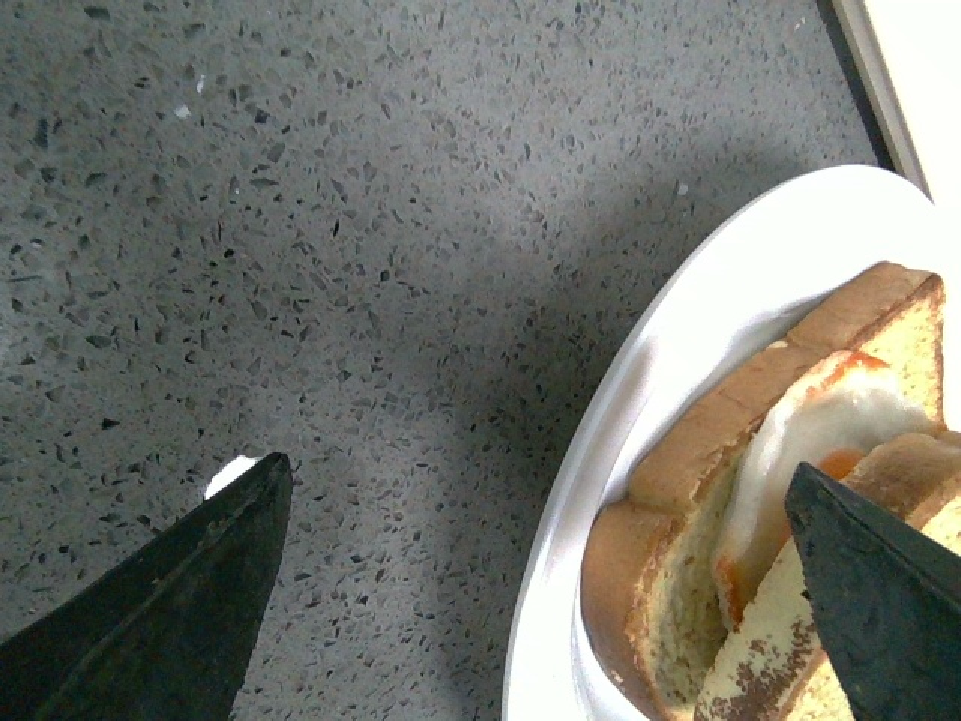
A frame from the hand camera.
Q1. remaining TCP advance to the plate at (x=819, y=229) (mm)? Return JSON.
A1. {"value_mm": 71}

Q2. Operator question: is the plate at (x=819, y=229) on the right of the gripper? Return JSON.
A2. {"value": true}

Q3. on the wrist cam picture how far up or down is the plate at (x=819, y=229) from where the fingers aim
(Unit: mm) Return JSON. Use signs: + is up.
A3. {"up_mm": 25}

